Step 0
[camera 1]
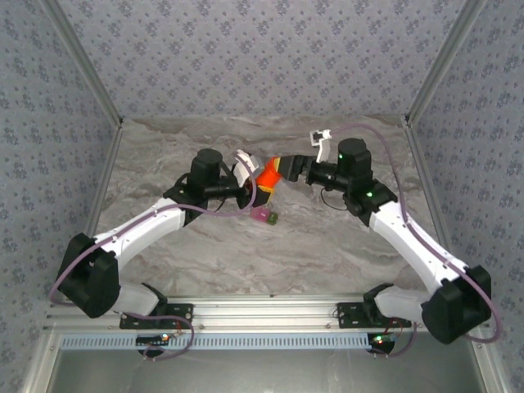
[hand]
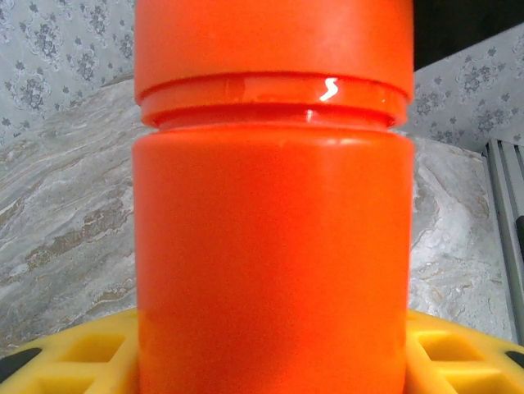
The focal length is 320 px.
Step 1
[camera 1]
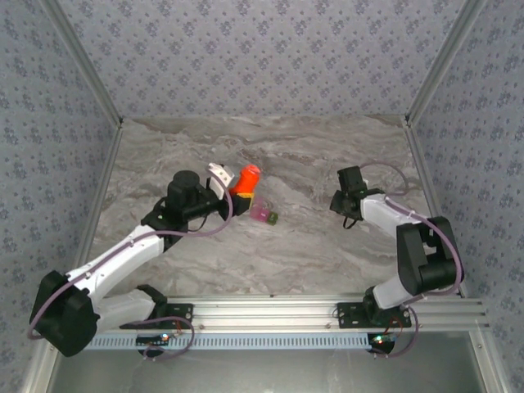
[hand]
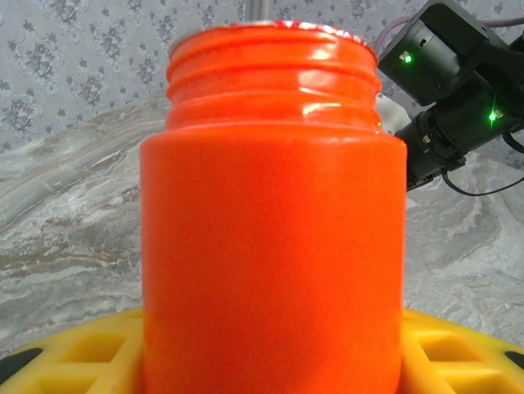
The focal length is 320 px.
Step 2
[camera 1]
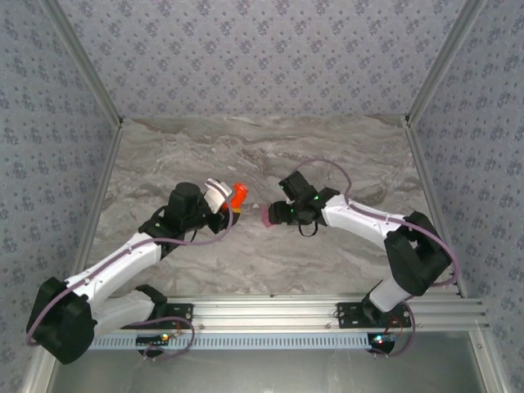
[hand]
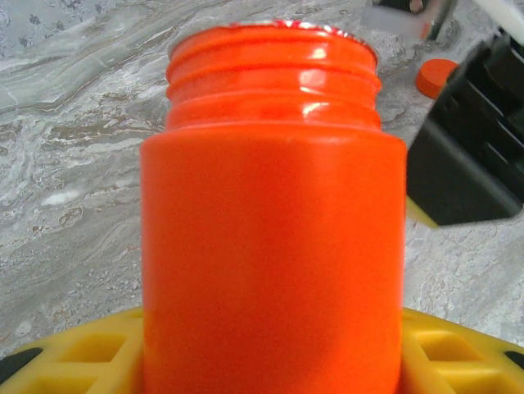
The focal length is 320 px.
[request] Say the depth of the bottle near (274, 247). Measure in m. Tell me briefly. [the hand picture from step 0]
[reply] Estimated at 0.05 metres.
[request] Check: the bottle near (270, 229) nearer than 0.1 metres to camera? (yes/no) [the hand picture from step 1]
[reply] Yes.
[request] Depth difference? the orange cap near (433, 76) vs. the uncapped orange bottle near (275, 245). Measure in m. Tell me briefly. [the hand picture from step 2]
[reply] About 0.30 metres further away.
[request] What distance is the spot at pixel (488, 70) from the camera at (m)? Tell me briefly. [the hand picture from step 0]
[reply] Maybe 0.54 metres.
